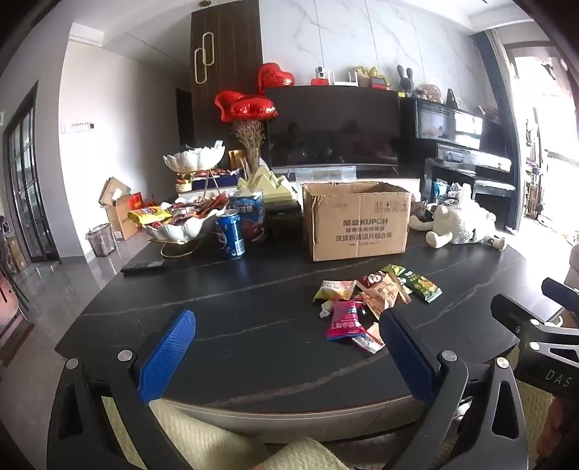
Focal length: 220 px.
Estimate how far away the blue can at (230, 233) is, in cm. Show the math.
Actual size ≈ 5.8 cm
Opposite edges: (217, 236), (241, 232)
Apparent size = sqrt((241 - 217)^2 + (236 - 232)^2) = 24 px
Distance = focal length * actual size / apparent size = 220 * 5.8 / 24 = 53.2 cm
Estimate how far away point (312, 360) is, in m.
0.269
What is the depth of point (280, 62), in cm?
143.6
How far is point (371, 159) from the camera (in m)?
1.726
